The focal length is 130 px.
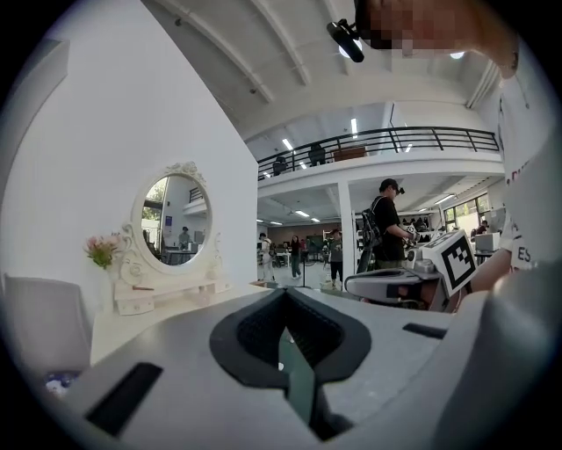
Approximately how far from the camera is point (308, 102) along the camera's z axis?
3.284 m

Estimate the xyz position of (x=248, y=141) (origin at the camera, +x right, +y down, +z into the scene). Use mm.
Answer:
(-1239, -3109, 4413)

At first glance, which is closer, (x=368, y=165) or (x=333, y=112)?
(x=368, y=165)

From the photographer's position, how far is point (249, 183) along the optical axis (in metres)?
1.392

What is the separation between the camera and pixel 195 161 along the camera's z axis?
31.07 inches

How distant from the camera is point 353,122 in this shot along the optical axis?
3.819 meters

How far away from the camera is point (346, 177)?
2695 millimetres

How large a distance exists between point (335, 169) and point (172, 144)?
2970 mm

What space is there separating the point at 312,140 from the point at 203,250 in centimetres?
576.1

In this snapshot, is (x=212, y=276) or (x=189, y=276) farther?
(x=212, y=276)

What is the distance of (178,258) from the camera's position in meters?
0.698

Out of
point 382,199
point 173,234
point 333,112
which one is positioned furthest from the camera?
point 333,112

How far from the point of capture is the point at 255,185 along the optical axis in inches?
58.54

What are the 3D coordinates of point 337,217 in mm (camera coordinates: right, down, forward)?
(2202, -263, 5036)

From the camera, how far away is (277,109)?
366.7cm

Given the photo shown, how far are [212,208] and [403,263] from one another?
1.755 metres

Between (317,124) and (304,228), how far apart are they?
4049 millimetres

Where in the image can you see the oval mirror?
(171,220)
